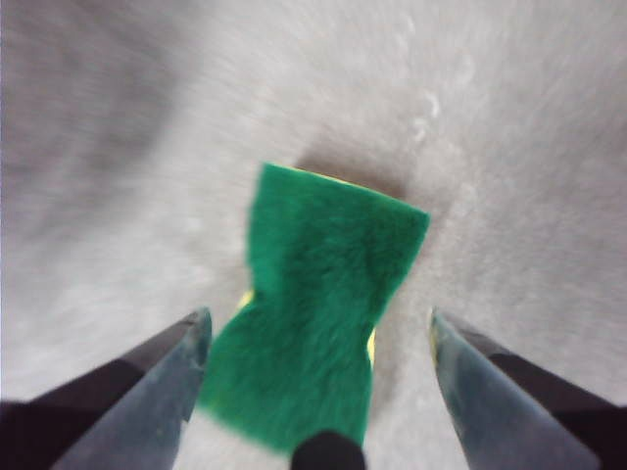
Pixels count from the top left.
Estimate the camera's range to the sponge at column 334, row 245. 168 mm or so.
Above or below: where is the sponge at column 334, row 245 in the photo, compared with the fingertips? The sponge at column 334, row 245 appears above the fingertips in the photo.
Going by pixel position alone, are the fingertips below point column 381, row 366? No.
